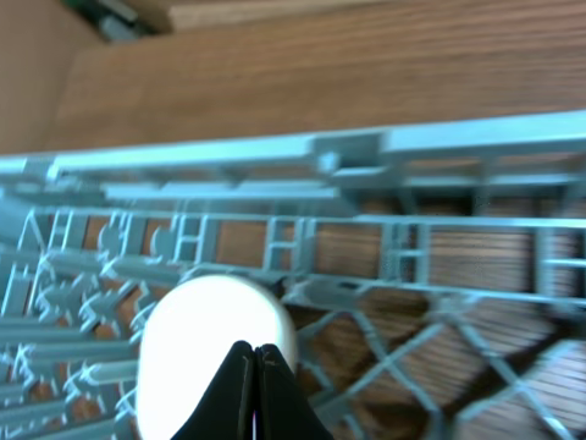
depth from camera for the point at (x=186, y=105)
Give it in centimeters. roughly 33.4 centimeters
Estimate the distance from the camera to the point at (x=380, y=300). Give it in centimeters. roughly 23.3 centimeters
Say which is more distant from the camera: the point at (x=203, y=31) or the rack near (x=451, y=232). the point at (x=203, y=31)
Is the point at (x=531, y=284) more distant from the camera than 30 centimeters? no
Please tell me the depth of the point at (x=311, y=190) as seen from the camera. Give it in centimeters. roughly 20.3 centimeters
